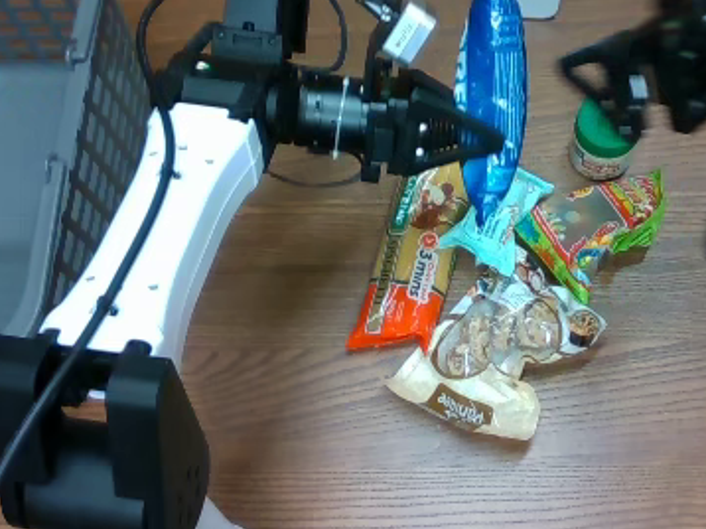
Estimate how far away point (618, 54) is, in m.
0.515
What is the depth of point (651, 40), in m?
0.515
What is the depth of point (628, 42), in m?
0.518
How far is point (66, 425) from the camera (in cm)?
48.5
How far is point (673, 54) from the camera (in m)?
0.512
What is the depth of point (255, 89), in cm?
56.4
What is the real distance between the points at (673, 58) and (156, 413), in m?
0.335
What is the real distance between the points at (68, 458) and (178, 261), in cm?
11.5
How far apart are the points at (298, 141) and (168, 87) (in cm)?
12.1
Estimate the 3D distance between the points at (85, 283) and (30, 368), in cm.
5.5
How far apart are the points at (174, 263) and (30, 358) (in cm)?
8.5
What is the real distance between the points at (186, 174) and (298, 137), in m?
0.150
